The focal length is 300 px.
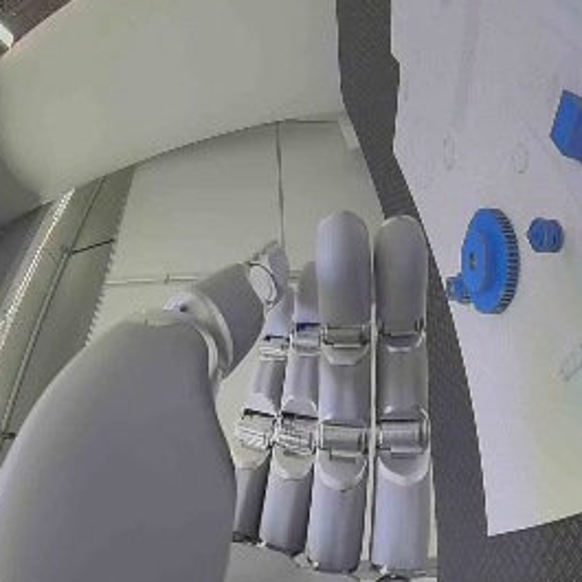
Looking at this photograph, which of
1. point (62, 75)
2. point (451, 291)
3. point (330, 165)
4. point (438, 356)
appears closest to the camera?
point (451, 291)

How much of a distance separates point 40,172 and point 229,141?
1.042 metres

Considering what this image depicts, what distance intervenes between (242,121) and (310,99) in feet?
0.990

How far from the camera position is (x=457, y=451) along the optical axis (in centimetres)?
28.8

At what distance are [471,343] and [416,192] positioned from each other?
16.7 cm

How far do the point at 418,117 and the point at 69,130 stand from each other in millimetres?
1457

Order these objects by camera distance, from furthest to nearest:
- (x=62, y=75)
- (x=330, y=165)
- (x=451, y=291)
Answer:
(x=330, y=165)
(x=62, y=75)
(x=451, y=291)

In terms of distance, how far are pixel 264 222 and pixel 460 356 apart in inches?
44.60

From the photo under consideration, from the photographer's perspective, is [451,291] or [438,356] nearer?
[451,291]

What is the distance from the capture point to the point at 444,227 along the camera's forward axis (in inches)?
11.82

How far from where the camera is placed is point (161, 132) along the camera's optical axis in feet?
4.075

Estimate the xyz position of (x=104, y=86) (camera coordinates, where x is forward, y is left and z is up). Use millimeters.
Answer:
(1026, 718, 743)

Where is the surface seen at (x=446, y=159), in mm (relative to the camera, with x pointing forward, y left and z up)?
(274, -152, 104)

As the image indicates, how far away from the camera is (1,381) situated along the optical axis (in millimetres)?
1130

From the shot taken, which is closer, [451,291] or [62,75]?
[451,291]

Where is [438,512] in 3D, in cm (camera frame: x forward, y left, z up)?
(31.8, -19.8, -20.3)

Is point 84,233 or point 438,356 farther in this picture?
point 84,233

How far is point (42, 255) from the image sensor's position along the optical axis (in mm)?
1521

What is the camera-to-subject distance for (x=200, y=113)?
1213mm

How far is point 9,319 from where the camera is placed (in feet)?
3.769

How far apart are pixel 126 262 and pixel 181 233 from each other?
0.303 meters

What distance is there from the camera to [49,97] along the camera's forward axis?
96.9 centimetres

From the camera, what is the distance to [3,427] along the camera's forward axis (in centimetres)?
109.3
